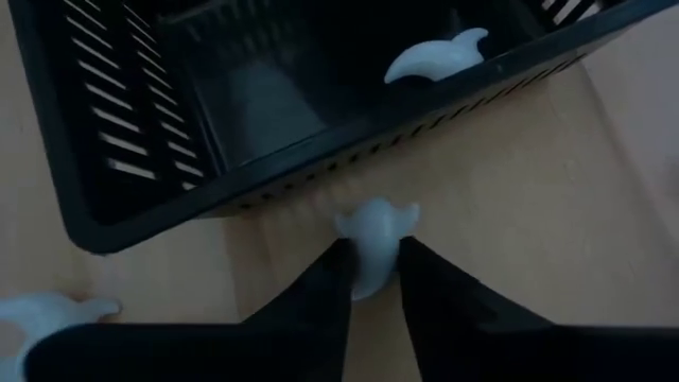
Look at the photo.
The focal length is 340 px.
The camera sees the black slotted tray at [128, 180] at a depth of 7.7 centimetres.
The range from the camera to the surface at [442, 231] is 10.8 centimetres.
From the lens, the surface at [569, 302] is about 10.2 centimetres away.
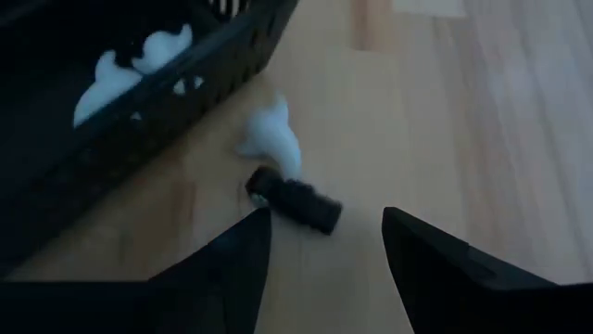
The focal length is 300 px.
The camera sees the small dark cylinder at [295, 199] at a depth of 11.5 centimetres.
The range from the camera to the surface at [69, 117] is 11.4 centimetres.
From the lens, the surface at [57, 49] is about 12.3 centimetres away.
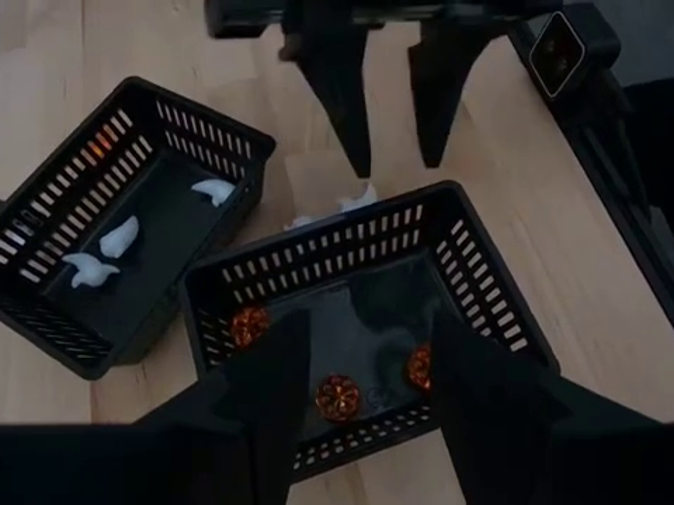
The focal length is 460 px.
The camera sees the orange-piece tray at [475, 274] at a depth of 24.4 centimetres.
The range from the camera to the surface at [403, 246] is 27.4 centimetres.
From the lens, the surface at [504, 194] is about 30.2 centimetres away.
